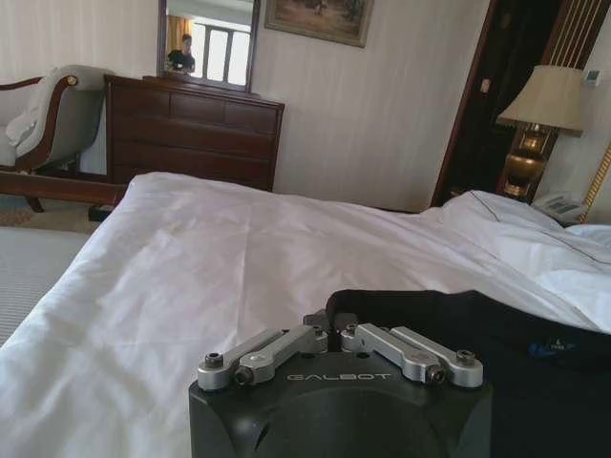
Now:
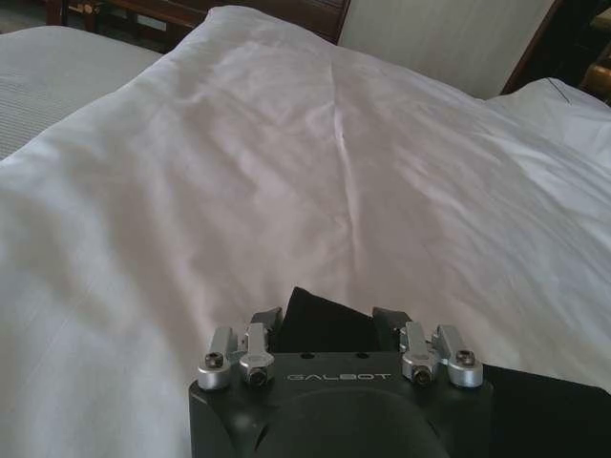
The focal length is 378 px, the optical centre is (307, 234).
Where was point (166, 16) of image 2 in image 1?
[82, 196]
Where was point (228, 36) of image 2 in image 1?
[136, 231]
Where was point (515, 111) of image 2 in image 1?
[449, 226]
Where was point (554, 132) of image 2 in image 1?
[490, 251]
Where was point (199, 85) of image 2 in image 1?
[69, 356]
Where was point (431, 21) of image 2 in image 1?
[359, 129]
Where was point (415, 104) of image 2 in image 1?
[341, 273]
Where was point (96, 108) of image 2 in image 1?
out of view
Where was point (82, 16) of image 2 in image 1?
[19, 180]
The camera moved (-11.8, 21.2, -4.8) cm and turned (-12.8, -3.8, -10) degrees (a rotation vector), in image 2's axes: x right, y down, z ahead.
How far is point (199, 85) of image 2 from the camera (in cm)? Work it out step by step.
Same point in image 1: (69, 356)
Lens distortion: small
With the camera's turn undone = (69, 356) rotated by (12.8, 3.8, 10) degrees = (101, 228)
Parallax in y = 228 − 85 = 143 px
Pixels from centre = 228 − 234 = -6 px
Depth = (focal length × move down − pixels from centre × move ahead) ÷ parallax = (378 × 21.2 − (-6) × (-4.8)) ÷ 143 = (8013.6 − 28.8) ÷ 143 = 7984.8 ÷ 143 = 55.8 cm
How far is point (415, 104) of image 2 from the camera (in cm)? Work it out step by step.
Same point in image 1: (341, 273)
Lens distortion: small
With the camera's turn undone = (341, 273) rotated by (12.8, 3.8, 10) degrees = (366, 196)
Parallax in y = 196 − 104 = 92 px
Pixels from centre = 196 − 234 = -38 px
Depth = (focal length × move down − pixels from centre × move ahead) ÷ parallax = (378 × 21.2 − (-38) × (-4.8)) ÷ 92 = (8013.6 − 182.4) ÷ 92 = 7831.2 ÷ 92 = 85.1 cm
